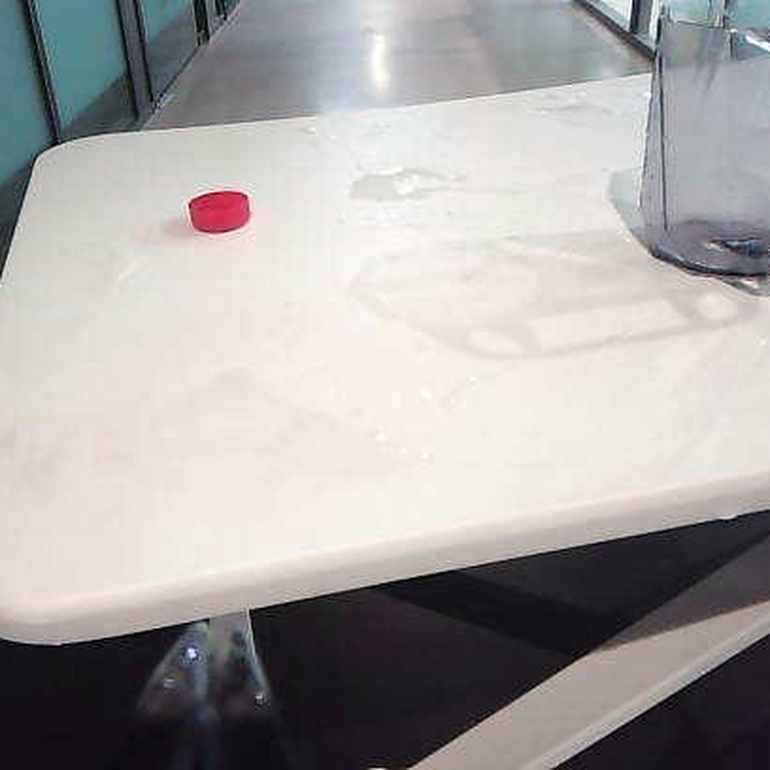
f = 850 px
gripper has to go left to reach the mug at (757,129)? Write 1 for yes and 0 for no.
0
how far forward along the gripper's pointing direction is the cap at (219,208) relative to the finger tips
362mm
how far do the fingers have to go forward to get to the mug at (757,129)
251mm
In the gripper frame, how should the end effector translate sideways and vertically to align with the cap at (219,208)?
left by 38mm; down by 90mm
